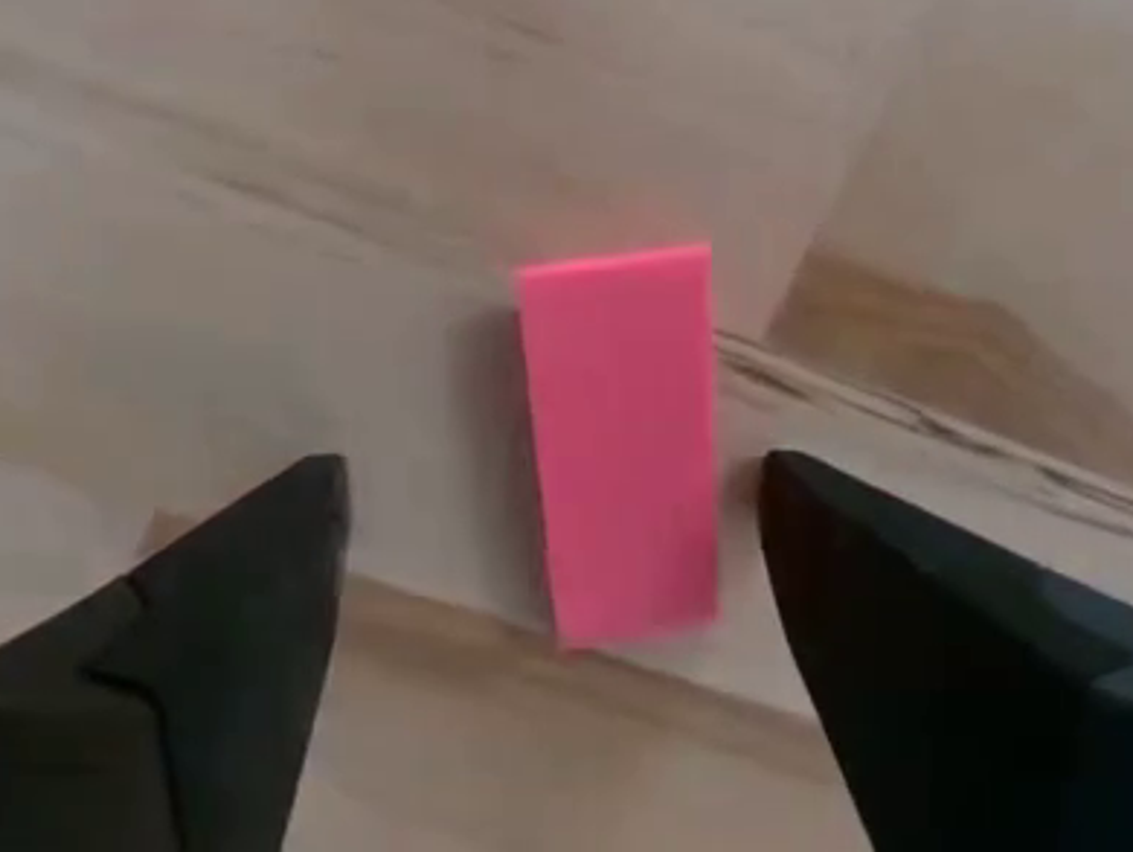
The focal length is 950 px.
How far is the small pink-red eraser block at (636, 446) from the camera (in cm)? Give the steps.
Physical span ≈ 1.9 cm
Edge pixels: (538, 454), (712, 441)
Apparent span = sqrt((712 - 538)^2 + (454 - 441)^2) = 174 px
Depth = focal length * physical span / apparent span = 950 * 1.9 / 174 = 10.4 cm
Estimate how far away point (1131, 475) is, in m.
0.108
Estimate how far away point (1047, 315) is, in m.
0.101
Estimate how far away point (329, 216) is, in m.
0.096
